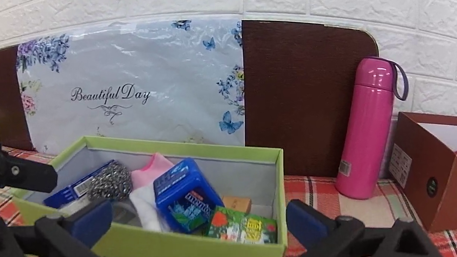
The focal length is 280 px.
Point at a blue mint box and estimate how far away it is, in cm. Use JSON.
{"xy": [187, 201], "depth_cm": 26.3}
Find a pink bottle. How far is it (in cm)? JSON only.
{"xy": [375, 89], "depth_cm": 31.5}
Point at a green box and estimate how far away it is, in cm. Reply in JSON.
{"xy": [252, 173], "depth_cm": 34.4}
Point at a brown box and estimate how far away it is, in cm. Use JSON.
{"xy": [433, 173], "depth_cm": 25.6}
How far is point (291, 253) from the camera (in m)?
0.279
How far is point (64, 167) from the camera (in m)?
0.342
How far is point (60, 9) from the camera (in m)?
0.476
